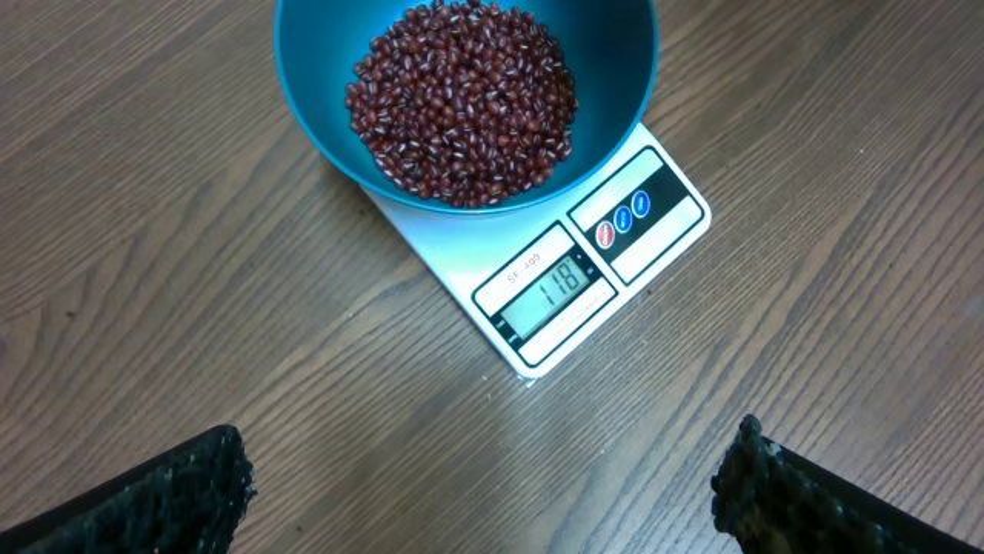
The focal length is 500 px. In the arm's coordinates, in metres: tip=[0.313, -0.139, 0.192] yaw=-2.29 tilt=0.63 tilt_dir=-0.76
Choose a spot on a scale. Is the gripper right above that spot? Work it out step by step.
Scale: pixel (460, 262)
Where the gripper would land: (481, 396)
Error right in the image ≈ -0.013 m
Error up in the image ≈ 0.075 m
Image right, in the arm's axes = (cos(yaw), sin(yaw)) = (cos(-2.29), sin(-2.29)) = (-0.659, -0.752)
Image up, in the arm's axes = (-sin(yaw), cos(yaw)) = (0.752, -0.659)
Move = error right × image right + error up × image up = -0.013 × (-0.659, -0.752) + 0.075 × (0.752, -0.659) = (0.065, -0.040) m
Goal = tip + move = (0.313, -0.139) + (0.065, -0.040) = (0.378, -0.179) m
Length of the move = √(0.065² + (-0.040)²) = 0.076 m
Lined up (within 0.02 m)? 0.076 ≥ 0.02, so no
